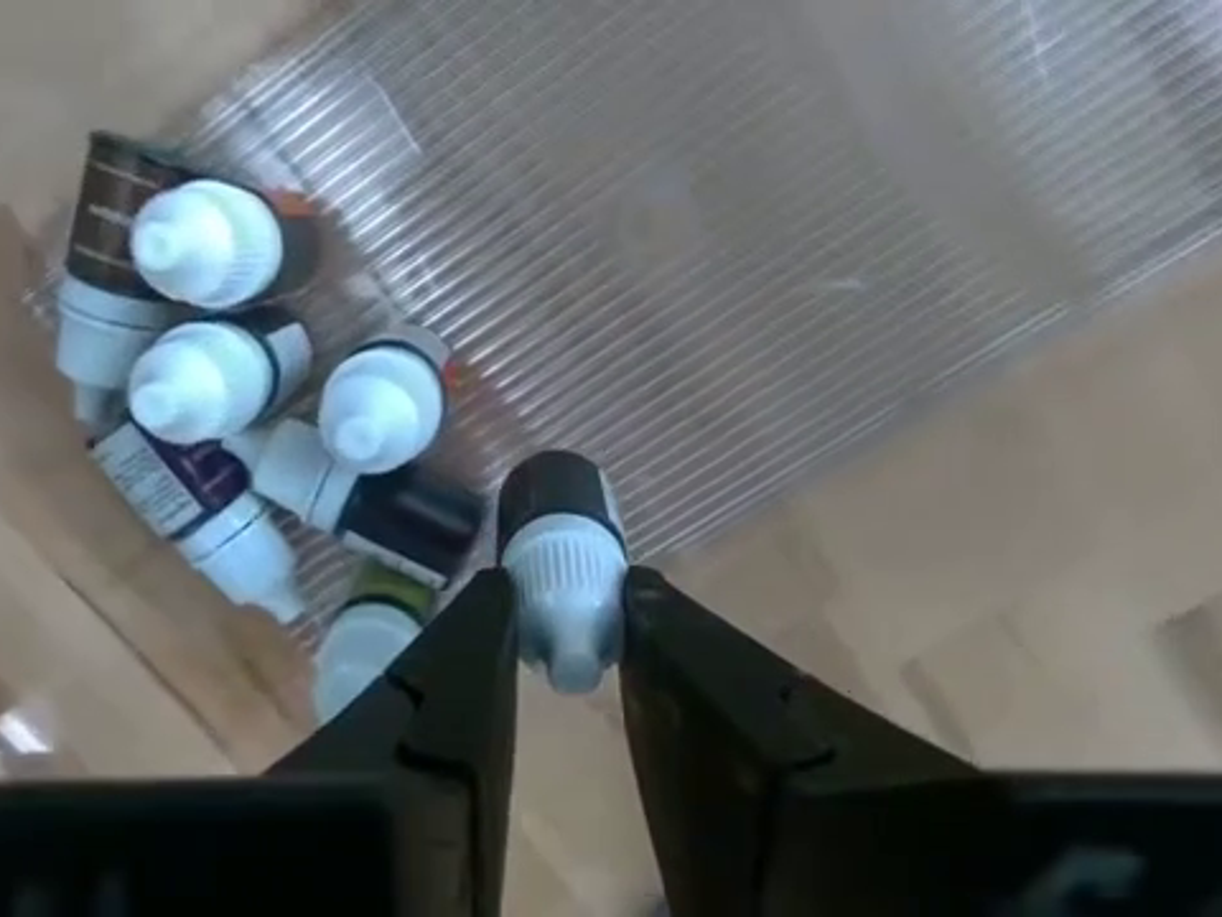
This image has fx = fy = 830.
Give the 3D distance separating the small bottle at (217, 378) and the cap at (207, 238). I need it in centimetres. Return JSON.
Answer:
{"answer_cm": 1.9}
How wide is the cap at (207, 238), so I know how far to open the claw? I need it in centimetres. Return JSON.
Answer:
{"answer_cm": 2.0}
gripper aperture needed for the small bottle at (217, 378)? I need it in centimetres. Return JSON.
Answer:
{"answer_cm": 1.7}
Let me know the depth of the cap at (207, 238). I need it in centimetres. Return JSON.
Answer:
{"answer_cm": 11.1}
